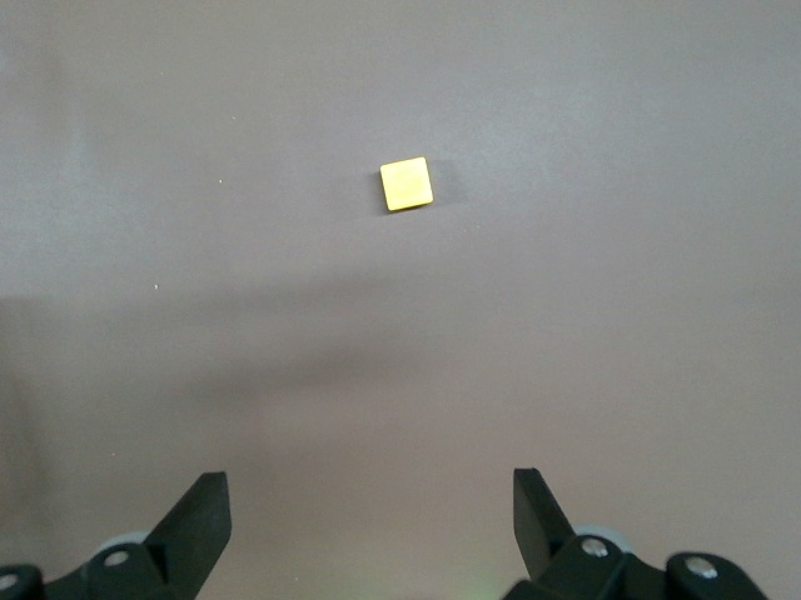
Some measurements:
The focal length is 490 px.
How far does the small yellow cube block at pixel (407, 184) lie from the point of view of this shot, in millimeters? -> 529 mm.
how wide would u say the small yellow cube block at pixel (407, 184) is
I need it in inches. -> 1.9 in.
